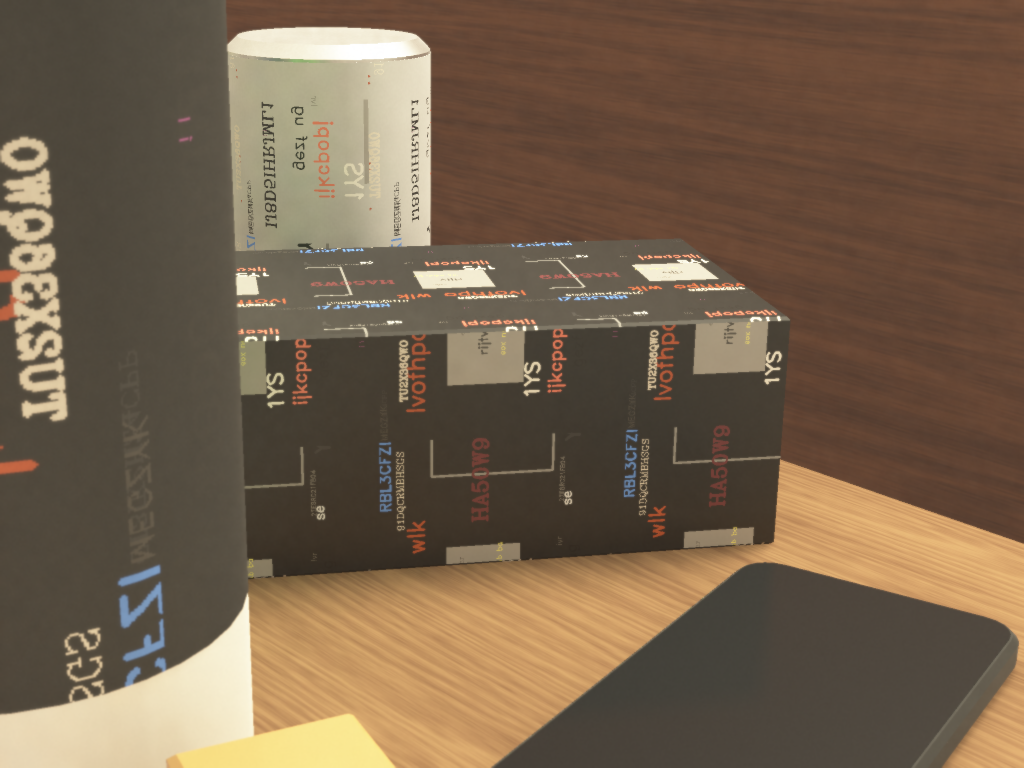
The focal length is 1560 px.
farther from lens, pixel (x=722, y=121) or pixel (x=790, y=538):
pixel (x=722, y=121)
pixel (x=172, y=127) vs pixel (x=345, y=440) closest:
pixel (x=172, y=127)
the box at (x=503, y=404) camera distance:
0.397 metres
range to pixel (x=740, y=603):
0.371 metres
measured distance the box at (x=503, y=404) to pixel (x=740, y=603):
0.078 metres
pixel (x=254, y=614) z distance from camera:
0.380 metres
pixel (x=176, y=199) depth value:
0.252 metres
